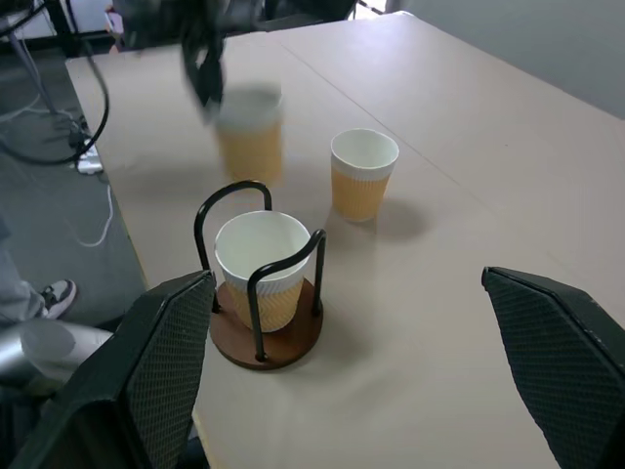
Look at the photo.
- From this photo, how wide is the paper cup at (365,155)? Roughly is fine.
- 0.06 m
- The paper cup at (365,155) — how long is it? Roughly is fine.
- 0.10 m
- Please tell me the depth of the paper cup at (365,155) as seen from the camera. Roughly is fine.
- 0.43 m
